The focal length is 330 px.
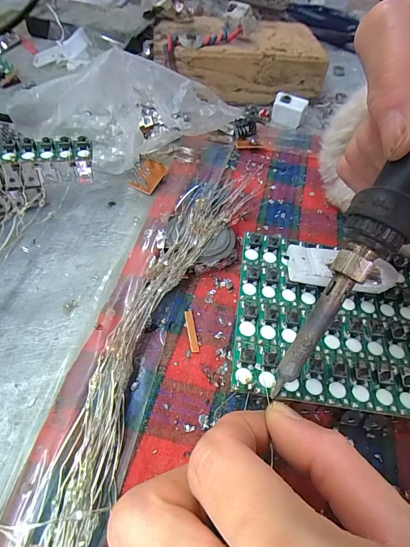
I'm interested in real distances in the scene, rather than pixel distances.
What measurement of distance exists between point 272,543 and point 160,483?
1.31 inches

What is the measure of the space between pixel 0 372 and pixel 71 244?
0.259 feet

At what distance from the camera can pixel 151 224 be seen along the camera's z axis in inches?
7.78

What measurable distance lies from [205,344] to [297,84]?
26.2cm

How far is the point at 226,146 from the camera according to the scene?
0.26 metres

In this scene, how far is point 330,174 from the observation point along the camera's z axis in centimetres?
21.4

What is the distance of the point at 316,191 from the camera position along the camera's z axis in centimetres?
23.6

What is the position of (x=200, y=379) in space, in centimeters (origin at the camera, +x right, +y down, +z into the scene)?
(-0.2, 4.7, 14.3)

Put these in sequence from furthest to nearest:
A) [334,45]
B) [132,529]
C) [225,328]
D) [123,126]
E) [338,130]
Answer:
[334,45], [123,126], [338,130], [225,328], [132,529]

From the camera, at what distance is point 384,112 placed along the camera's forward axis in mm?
112

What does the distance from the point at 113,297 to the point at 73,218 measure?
0.229 ft

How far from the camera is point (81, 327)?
0.16m

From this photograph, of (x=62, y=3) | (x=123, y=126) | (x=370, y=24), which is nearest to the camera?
(x=370, y=24)

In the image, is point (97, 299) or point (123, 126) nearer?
point (97, 299)

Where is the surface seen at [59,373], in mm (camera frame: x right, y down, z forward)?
(-64, 45, 141)

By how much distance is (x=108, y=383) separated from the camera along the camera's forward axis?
0.13 metres

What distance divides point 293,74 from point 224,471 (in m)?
0.32

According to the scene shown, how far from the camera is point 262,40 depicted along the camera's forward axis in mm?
308

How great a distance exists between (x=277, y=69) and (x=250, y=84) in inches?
0.95

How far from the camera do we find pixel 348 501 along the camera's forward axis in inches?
3.20

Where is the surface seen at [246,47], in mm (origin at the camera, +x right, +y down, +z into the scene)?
(34, -184, 294)

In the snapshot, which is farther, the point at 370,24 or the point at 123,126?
the point at 123,126
